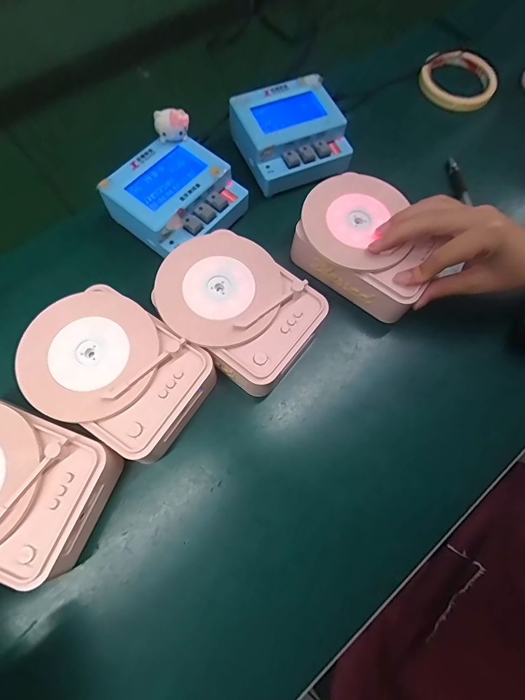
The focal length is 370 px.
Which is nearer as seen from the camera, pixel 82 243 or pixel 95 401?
pixel 95 401

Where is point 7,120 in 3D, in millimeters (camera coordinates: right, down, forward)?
(-309, -278, 443)

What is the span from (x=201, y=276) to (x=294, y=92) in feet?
0.796

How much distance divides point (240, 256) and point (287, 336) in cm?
8.1

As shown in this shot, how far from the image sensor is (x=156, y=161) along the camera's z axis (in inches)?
13.62

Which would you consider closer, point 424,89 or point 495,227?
point 495,227

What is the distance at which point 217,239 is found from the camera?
31.4cm

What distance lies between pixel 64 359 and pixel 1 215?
0.764 ft

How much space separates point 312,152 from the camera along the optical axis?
0.374 meters

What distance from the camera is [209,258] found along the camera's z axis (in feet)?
1.001

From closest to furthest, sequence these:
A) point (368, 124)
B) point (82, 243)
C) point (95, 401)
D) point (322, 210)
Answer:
point (95, 401)
point (322, 210)
point (82, 243)
point (368, 124)

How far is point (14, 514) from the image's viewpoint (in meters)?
0.235

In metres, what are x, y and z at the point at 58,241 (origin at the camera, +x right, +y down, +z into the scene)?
(-0.205, -0.109, 0.366)

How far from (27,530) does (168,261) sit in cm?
21.3

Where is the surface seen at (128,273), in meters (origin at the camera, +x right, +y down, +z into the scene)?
(-0.130, -0.074, 0.353)

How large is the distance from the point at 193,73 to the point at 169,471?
497 millimetres

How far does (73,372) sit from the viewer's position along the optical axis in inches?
10.61

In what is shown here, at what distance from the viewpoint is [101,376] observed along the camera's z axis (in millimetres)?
271

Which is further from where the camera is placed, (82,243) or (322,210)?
(82,243)

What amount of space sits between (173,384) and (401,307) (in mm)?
203

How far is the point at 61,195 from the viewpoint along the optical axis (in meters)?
0.399

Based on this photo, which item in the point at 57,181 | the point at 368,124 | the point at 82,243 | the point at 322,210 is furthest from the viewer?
the point at 368,124

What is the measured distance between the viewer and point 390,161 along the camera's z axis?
1.557 feet
